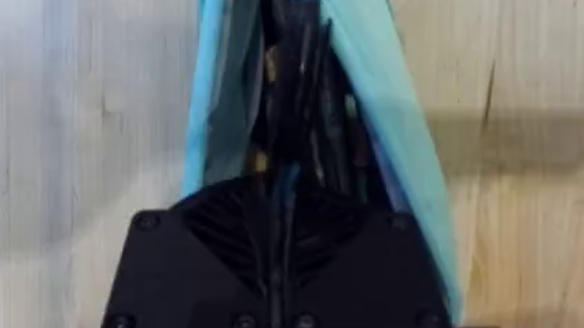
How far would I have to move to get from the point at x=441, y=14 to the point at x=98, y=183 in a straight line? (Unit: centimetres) Roughly 21.5 centimetres.
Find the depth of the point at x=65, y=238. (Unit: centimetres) It's 30.6 centimetres away.
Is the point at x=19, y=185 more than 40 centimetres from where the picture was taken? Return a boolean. False
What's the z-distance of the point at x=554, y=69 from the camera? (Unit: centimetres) Close to 25.4 centimetres.
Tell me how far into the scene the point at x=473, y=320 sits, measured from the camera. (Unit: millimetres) Maybe 280 millimetres.
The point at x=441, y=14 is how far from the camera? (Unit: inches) It's 10.1 inches away.
